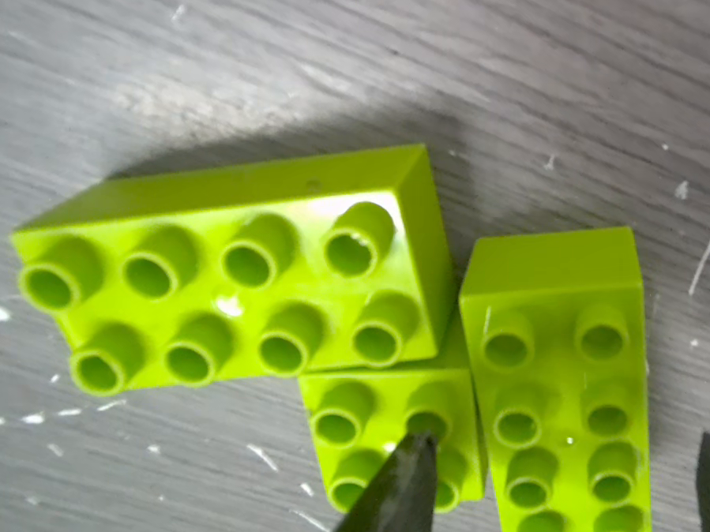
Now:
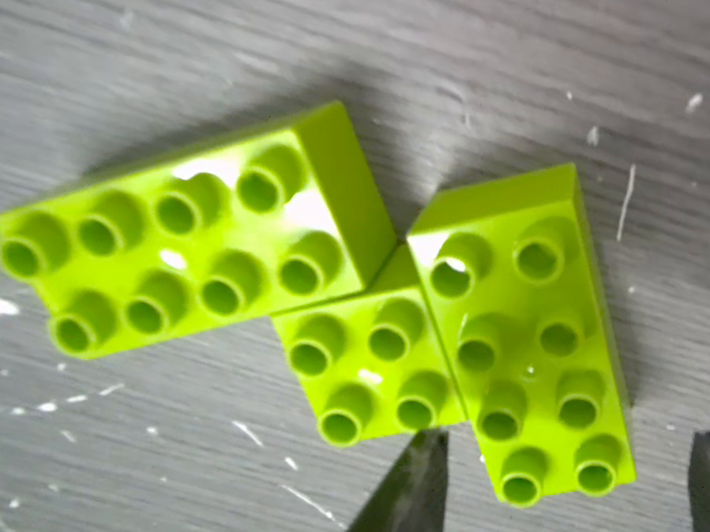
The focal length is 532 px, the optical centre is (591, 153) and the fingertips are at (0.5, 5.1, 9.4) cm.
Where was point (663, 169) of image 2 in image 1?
out of view
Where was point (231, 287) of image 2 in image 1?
[295, 345]
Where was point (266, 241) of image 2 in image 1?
[338, 297]
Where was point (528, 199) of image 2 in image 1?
[603, 275]
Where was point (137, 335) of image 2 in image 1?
[173, 378]
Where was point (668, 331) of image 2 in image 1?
out of view
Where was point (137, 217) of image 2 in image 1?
[194, 256]
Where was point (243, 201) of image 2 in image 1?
[329, 262]
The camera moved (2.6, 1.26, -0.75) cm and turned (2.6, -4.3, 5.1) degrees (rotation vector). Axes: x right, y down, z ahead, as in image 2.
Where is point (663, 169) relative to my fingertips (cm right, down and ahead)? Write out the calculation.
Match in image 1: out of view, so can't triangulate
Estimated depth ~ 11.1 cm
Right of the camera = (x - centre x) * depth / focal length = (663 - 591) * 11.1 / 532 = 1.5 cm
Down from the camera = (y - centre y) * depth / focal length = (169 - 153) * 11.1 / 532 = 0.3 cm
Offset = (right, down, depth) - fingertips = (1.5, 0.3, 11.1) - (0.5, 5.1, 9.4) = (1.0, -4.8, 1.7) cm
Between the fingers? no
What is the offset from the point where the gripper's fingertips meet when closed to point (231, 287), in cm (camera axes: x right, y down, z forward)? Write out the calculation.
Match in image 1: (295, 345)
Lens distortion: small
Corrected for the turn = (295, 345) rotated by (-2.6, 4.3, -5.1) degrees = (359, 389)
Shift in x = 359 - 231 = 128 px
Pixels from centre = 359 - 591 = -232 px
Depth = (focal length * move right - pixels from centre * move ahead) / shift = (532 * 2.6 - (-232) * (-0.75)) / 128 = (1383.2 - 174) / 128 = 1209.2 / 128 = 9.4 cm
Right of the camera ~ -6.4 cm
Down from the camera ~ 2.2 cm
Offset = (right, down, depth) - fingertips = (-6.4, 2.2, 9.4) - (0.5, 5.1, 9.4) = (-6.9, -2.9, 0.0) cm
Between the fingers? no
